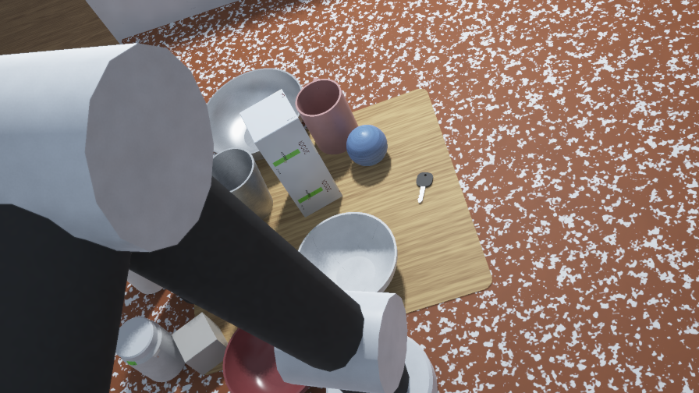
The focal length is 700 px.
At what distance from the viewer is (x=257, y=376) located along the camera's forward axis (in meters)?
0.987

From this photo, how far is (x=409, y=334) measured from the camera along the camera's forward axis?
960 millimetres

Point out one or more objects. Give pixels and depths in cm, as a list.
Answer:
- cup (235, 173): 114.0 cm
- cube (200, 344): 98.6 cm
- box (290, 153): 100.4 cm
- mug (329, 122): 110.9 cm

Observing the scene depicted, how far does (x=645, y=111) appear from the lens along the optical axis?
3.406 feet

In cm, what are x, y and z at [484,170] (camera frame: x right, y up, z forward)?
(20.8, 4.0, 106.8)

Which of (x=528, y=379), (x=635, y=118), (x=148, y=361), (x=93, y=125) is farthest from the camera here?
(x=635, y=118)

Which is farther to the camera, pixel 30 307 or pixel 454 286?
pixel 454 286

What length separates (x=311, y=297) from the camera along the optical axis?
0.599m

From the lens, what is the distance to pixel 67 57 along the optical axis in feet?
1.161

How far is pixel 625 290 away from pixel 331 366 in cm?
42.0

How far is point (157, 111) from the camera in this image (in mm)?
369

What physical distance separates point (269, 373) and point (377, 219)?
0.267m

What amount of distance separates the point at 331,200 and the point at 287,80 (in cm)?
26.0

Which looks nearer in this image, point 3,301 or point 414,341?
point 3,301

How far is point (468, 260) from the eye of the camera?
3.252 ft

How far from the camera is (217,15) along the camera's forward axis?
1.490 m

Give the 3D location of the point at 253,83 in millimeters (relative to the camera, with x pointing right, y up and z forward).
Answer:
(-175, 208, 1273)

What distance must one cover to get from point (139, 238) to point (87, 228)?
0.025m
